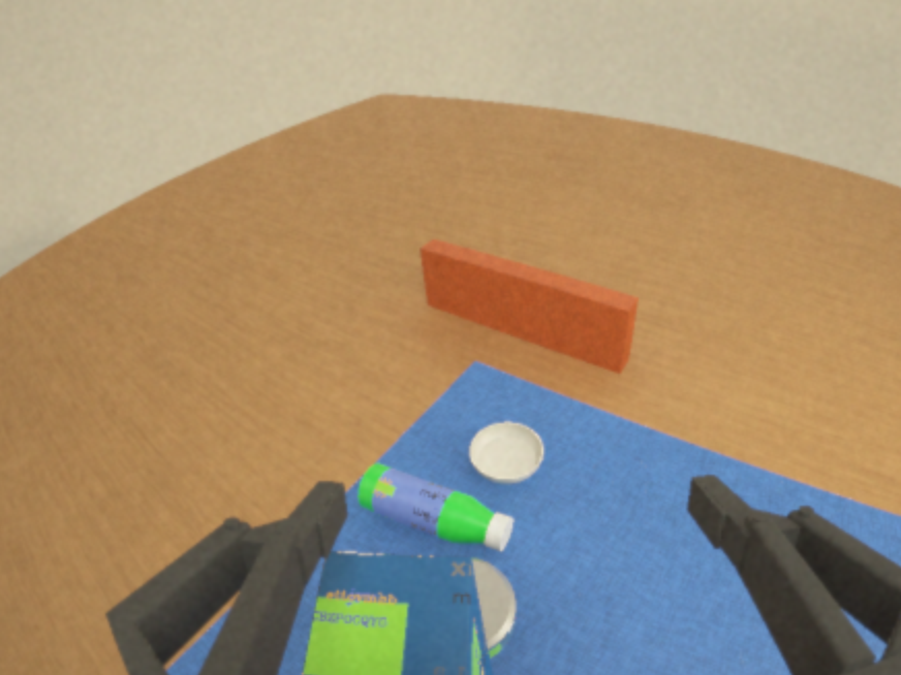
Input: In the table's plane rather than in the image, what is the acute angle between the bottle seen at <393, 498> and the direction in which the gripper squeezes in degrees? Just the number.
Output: 23
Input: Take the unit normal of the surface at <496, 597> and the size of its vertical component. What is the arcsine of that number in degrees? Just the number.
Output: 89
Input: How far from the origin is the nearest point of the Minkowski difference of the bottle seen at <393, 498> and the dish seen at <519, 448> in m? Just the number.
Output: 0.032
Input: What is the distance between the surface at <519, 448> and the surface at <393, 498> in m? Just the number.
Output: 0.140
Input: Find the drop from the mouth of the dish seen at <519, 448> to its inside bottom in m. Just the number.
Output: 0.014
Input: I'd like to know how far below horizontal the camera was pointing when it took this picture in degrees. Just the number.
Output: 38
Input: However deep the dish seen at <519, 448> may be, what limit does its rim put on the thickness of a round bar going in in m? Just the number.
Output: 0.067
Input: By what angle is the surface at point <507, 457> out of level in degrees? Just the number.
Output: 0
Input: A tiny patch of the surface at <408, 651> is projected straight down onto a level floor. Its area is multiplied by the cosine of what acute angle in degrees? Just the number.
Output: 0
